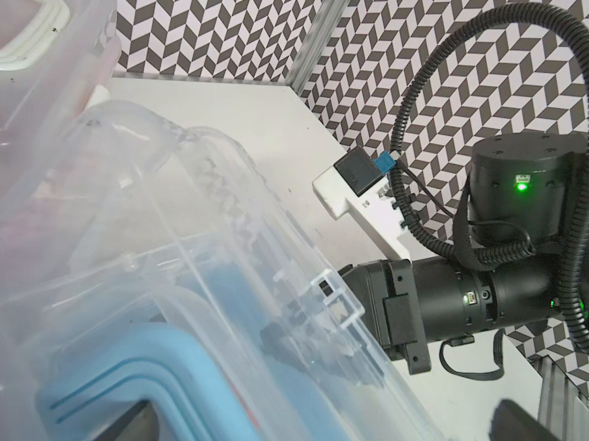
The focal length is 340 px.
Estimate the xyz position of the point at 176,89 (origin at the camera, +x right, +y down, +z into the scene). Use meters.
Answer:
(-0.188, -0.198, 0.542)

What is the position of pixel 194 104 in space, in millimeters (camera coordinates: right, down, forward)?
(-158, -174, 540)

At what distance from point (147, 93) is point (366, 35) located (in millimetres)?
428

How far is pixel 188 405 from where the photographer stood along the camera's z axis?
9.9cm

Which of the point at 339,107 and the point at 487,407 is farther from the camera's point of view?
the point at 339,107

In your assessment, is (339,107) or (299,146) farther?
(339,107)

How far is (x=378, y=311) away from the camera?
21.1 cm

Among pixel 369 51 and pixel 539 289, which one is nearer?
pixel 539 289

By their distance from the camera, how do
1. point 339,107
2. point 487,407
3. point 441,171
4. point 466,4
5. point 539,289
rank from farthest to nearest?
point 339,107, point 441,171, point 466,4, point 487,407, point 539,289

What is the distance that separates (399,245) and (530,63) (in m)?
0.467

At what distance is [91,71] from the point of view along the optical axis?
27.4 centimetres

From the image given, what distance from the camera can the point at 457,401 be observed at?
0.430m

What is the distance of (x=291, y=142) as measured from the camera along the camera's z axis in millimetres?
610

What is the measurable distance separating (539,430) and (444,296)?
158mm

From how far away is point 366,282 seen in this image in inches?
8.33

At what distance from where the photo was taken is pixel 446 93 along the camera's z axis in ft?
1.965

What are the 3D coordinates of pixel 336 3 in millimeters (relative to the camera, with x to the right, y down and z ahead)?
(84, -405, 660)

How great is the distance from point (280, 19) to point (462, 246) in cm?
56.6

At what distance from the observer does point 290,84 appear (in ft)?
2.545

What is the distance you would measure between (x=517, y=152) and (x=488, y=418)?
387 mm

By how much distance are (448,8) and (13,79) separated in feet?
2.009

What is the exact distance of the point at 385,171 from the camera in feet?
0.801

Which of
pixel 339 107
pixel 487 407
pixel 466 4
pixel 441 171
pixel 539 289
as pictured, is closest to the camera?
pixel 539 289
